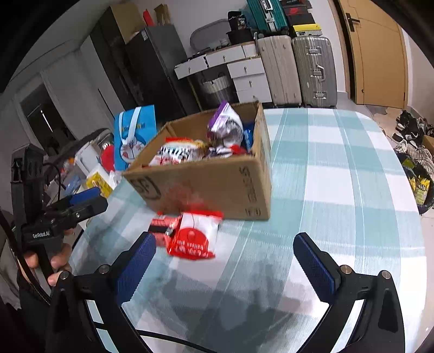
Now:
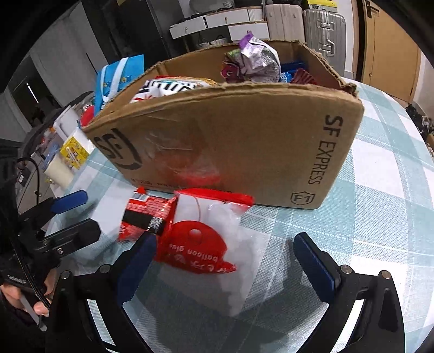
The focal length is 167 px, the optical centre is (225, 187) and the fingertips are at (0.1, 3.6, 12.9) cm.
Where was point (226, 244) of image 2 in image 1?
[208, 239]
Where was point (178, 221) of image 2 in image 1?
[182, 229]
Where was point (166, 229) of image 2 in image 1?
[176, 233]
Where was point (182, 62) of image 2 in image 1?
[183, 123]
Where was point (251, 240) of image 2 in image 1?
[226, 239]
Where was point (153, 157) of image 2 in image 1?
[168, 192]
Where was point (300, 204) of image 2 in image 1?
[255, 216]
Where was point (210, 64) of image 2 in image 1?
[201, 126]
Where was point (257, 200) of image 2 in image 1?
[227, 215]
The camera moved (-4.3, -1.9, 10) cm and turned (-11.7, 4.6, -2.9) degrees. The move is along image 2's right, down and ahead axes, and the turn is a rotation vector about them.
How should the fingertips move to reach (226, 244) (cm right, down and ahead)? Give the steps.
Match in image 1: (208, 239)
Lens distortion: small
With the camera's turn undone = (208, 239) rotated by (11.7, -4.6, 2.9) degrees = (194, 203)
Parallax in y = 203 - 244 = -41 px
Pixels from centre = 203 - 187 = 16 px
Depth = (focal length × move down - pixels from centre × move ahead) / parallax = (167 × (-1.9) - 16 × 10) / (-41) = (-317.3 - 160) / (-41) = -477.3 / (-41) = 11.6 cm
Right of the camera ≈ 0.1 cm
Down from the camera ≈ 4.2 cm
Offset = (right, down, depth) - fingertips = (0.1, 4.2, 11.6) - (0.1, 3.6, 12.9) = (0.0, 0.6, -1.3) cm
Between the fingers? yes
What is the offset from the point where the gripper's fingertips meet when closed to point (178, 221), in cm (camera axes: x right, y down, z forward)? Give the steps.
Match in image 1: (182, 229)
Lens distortion: small
With the camera's turn undone = (182, 229) rotated by (11.7, -4.6, 2.9) degrees = (168, 192)
Parallax in y = 192 - 221 = -29 px
Pixels from centre = 192 - 187 = 5 px
Depth = (focal length × move down - pixels from centre × move ahead) / parallax = (167 × (-1.9) - 5 × 10) / (-29) = (-317.3 - 50) / (-29) = -367.3 / (-29) = 12.7 cm
Right of the camera ≈ -3.7 cm
Down from the camera ≈ 2.8 cm
Offset = (right, down, depth) - fingertips = (-3.7, 2.8, 12.7) - (0.1, 3.6, 12.9) = (-3.8, -0.8, -0.2) cm
Between the fingers? maybe
